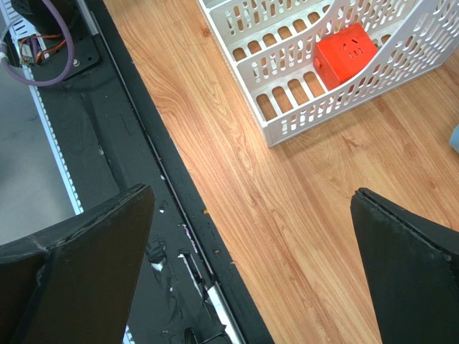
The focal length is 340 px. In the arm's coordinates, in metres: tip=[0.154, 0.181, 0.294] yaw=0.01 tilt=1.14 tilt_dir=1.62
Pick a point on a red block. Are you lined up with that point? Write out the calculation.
Red block: at (345, 50)
Going straight down, the gripper lands at: (273, 224)
Offset right in the picture ~ 0.090 m
Offset up in the picture ~ 0.197 m
Picture right, in the arm's axes = (cos(yaw), sin(yaw)) = (cos(0.01), sin(0.01)) = (1.000, 0.010)
Picture up, in the arm's axes = (-sin(yaw), cos(yaw)) = (-0.010, 1.000)
Move = offset right * picture right + offset up * picture up = 0.090 * (1.000, 0.010) + 0.197 * (-0.010, 1.000) = (0.088, 0.198) m
Goal = tip + move = (0.154, 0.181) + (0.088, 0.198) = (0.242, 0.379) m
Distance to move = sqrt(0.088**2 + 0.198**2) = 0.217 m
Lined up (within 0.02 m)? 0.217 >= 0.02, so no
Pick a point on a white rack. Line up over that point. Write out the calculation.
White rack: at (272, 11)
Going straight down, the gripper lands at: (273, 224)
Offset right in the picture ~ 0.005 m
Offset up in the picture ~ 0.293 m
Picture right, in the arm's axes = (cos(yaw), sin(yaw)) = (cos(0.01), sin(0.01)) = (1.000, 0.010)
Picture up, in the arm's axes = (-sin(yaw), cos(yaw)) = (-0.010, 1.000)
Move = offset right * picture right + offset up * picture up = 0.005 * (1.000, 0.010) + 0.293 * (-0.010, 1.000) = (0.002, 0.293) m
Goal = tip + move = (0.154, 0.181) + (0.002, 0.293) = (0.156, 0.474) m
Distance to move = sqrt(0.002**2 + 0.293**2) = 0.293 m
Lined up already (within 0.02 m)? 0.293 >= 0.02, so no
